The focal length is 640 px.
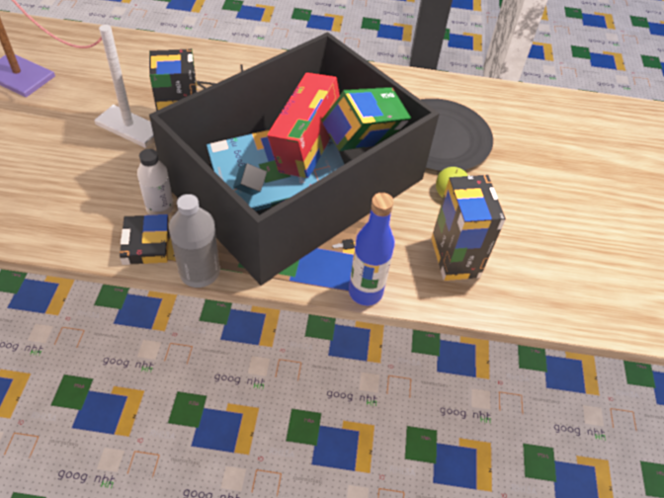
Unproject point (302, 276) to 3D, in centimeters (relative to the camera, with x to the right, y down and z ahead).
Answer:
(-5.0, 4.6, 110.1)

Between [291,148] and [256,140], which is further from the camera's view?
[256,140]

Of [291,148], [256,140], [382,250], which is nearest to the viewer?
[382,250]

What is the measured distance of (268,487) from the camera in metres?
1.547

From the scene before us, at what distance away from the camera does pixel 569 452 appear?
1644 mm

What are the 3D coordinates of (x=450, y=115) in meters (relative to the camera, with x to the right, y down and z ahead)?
(0.254, -0.288, 1.370)

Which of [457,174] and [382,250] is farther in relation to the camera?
[457,174]

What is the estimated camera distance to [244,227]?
1.005 m

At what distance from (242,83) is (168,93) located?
0.438 ft

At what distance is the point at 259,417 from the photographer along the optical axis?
165.0 centimetres

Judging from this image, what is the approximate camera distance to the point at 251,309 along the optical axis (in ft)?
6.035

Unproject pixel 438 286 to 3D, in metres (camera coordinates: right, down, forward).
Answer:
(0.184, 0.064, 1.109)

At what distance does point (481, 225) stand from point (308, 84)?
39.9 cm

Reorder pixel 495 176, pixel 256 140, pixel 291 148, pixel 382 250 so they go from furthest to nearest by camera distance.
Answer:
pixel 495 176, pixel 256 140, pixel 291 148, pixel 382 250

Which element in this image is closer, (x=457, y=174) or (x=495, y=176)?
(x=457, y=174)

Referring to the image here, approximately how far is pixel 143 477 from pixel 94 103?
2.867 feet

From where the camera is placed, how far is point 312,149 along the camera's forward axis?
1.115 metres

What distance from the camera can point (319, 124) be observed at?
1.118 metres

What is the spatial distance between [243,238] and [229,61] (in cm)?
58.5

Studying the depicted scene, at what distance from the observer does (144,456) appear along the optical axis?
5.163 feet

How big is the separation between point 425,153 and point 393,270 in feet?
0.771

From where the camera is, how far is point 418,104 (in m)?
1.141

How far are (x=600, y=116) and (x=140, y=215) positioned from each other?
3.286 feet
